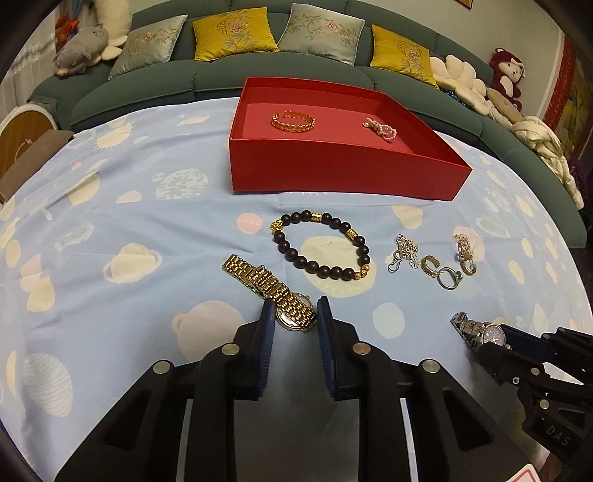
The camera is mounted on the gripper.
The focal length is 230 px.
Q: I want to know how far point (275,157) is from the camera.
[A] 158 millimeters [B] 339 millimeters
A: [A] 158 millimeters
Q: I want to know how far point (296,405) is from the camera.
[A] 63 millimeters [B] 27 millimeters [C] 97 millimeters [D] 41 millimeters
A: [C] 97 millimeters
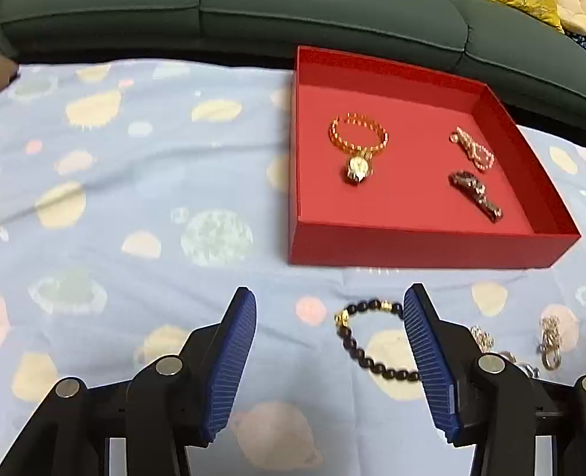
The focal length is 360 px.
Q: I want to know how far point (347,241) is from the camera.
[A] 223 millimeters [B] 482 millimeters [C] 1045 millimeters [D] 103 millimeters
A: [A] 223 millimeters
Q: I want to know how far point (235,112) is from the camera.
[A] 39 millimeters [B] 337 millimeters [C] 80 millimeters [D] 164 millimeters
A: [B] 337 millimeters
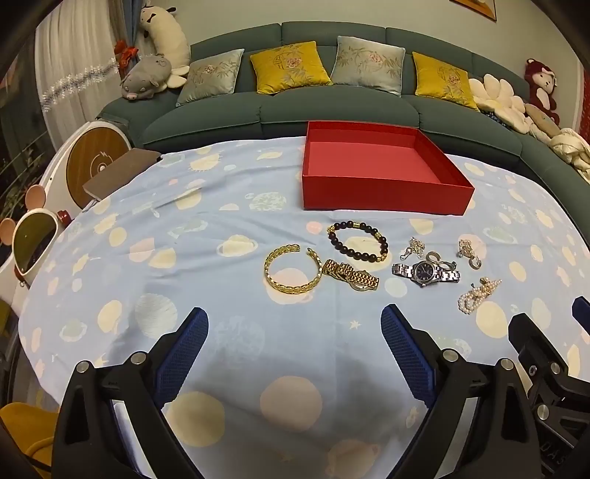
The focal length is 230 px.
Q: I want to know how far point (311,329) is from the camera.
[A] 184 millimeters [B] 386 millimeters
A: [A] 184 millimeters
Q: I want to know how far point (181,170) is from the camera.
[A] 409 millimeters [B] 203 millimeters [C] 100 millimeters [D] 50 millimeters
A: [A] 409 millimeters
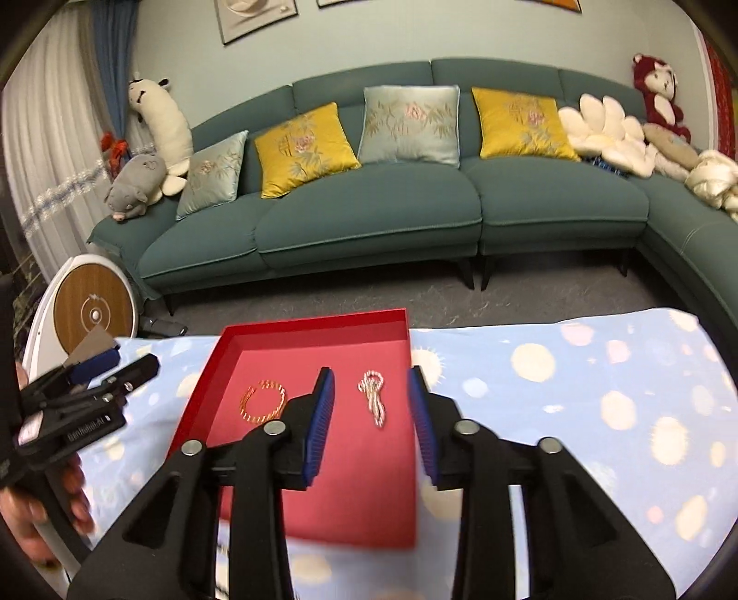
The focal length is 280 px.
Q: I want to know how far point (218,93) is from the camera.
[A] 4249 millimeters [B] 1176 millimeters [C] 2235 millimeters
A: [B] 1176 millimeters
Q: I want to know how far point (312,224) is from the camera.
[A] 5750 millimeters [B] 1555 millimeters [C] 2990 millimeters [D] 809 millimeters
A: [D] 809 millimeters
